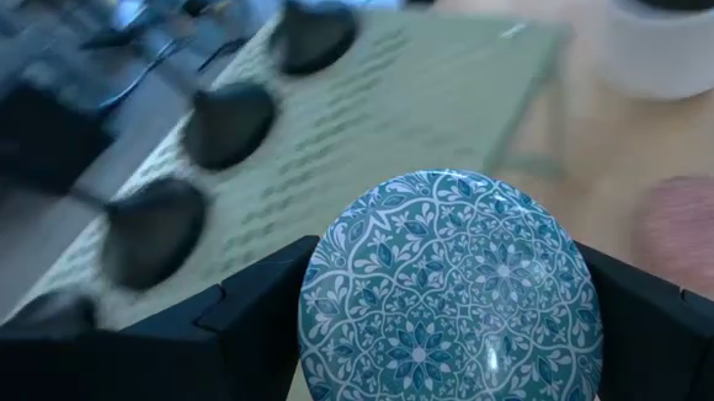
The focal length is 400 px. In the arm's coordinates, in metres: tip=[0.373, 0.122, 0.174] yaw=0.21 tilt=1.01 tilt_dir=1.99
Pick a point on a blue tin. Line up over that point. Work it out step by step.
Blue tin: at (451, 282)
Spot straight below the gripper: (434, 254)
Offset right in the picture ~ 0.008 m
Offset up in the picture ~ -0.018 m
Picture right, in the arm's axes = (cos(yaw), sin(yaw)) = (cos(0.21), sin(0.21)) = (0.978, 0.208)
Picture up, in the arm's axes = (-sin(yaw), cos(yaw)) = (-0.208, 0.978)
Move = offset right * picture right + offset up * picture up = 0.008 * (0.978, 0.208) + (-0.018) * (-0.208, 0.978) = (0.012, -0.016) m
New position = tip + move = (0.373, 0.122) + (0.012, -0.016) = (0.385, 0.106) m
Length of the move = sqrt(0.012**2 + (-0.016)**2) = 0.02000 m
Already lined up (within 0.02 m)? 0.02000 >= 0.02, so no
